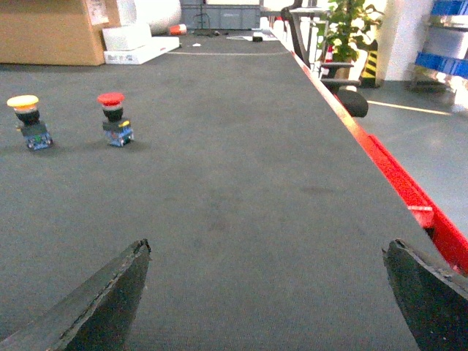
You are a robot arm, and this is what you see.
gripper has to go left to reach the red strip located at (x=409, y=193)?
no

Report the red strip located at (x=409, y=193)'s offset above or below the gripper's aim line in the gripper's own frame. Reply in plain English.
The up/down offset of the red strip located at (x=409, y=193) from the tool axis, in the tool frame, is 13.6 centimeters down.

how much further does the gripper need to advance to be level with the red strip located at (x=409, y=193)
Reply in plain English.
The along-axis distance from the fingertips to the red strip located at (x=409, y=193) works out to 25.4 centimeters.

